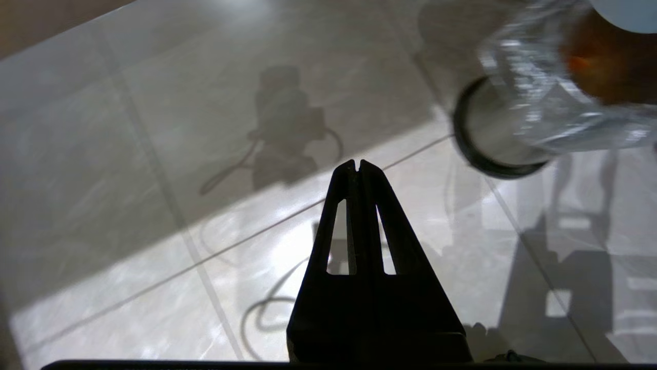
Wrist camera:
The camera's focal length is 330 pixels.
**Question:** Estimate depth: the trash bin at (493, 139). Use centimetres.
**Answer:** 67.4

**Question:** What distance is the point at (383, 131) from the camera at? Use centimetres.
**Answer:** 71.6

**Question:** Of the point at (557, 92) and the point at (31, 33), is the latter farther from the camera? (Y/N)
**Answer:** Y

**Question:** From the camera, how far is the point at (476, 178)? Use centimetres.
**Answer:** 70.7

**Question:** How far is the point at (149, 66) from where the picture was taken? Use centimetres.
**Answer:** 72.3

**Question:** How far off is the point at (101, 304) from whoever took this picture? Use centimetres.
**Answer:** 63.9

**Question:** How far away from the viewer does the point at (515, 335) sit? Use centimetres.
**Answer:** 65.3

